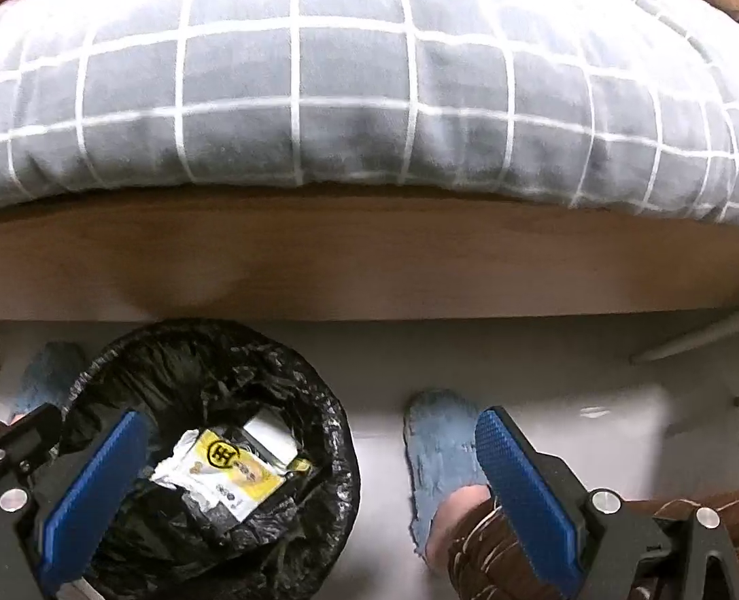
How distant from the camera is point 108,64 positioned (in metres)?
0.14

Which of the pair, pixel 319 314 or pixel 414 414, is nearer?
pixel 319 314

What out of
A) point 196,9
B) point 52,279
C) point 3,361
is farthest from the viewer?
point 3,361

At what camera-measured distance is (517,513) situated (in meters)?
0.09

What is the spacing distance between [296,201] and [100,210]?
0.12 m

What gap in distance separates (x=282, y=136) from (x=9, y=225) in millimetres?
206

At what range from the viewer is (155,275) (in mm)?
278

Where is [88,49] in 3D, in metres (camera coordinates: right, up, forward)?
(-0.125, 0.118, 0.135)

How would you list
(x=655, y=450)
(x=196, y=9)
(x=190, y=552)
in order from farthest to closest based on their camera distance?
1. (x=655, y=450)
2. (x=190, y=552)
3. (x=196, y=9)

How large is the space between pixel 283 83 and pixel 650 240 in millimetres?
287

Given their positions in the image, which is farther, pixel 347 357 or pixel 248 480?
pixel 347 357

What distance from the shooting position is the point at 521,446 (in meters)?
0.10

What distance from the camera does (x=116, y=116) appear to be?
143 mm

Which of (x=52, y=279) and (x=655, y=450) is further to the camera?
(x=655, y=450)

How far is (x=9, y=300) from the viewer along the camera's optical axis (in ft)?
0.94

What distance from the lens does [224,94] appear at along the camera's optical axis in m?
0.15

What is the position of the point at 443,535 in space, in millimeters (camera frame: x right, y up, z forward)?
(92, -268, 423)

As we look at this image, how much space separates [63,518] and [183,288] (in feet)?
0.86

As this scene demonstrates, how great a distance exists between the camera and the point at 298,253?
0.879 ft

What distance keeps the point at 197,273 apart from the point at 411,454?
37.5 centimetres

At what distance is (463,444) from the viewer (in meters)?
0.51

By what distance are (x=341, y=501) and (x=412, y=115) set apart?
0.27 meters

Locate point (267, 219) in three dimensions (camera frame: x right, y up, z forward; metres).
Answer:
(-0.058, 0.047, 0.232)
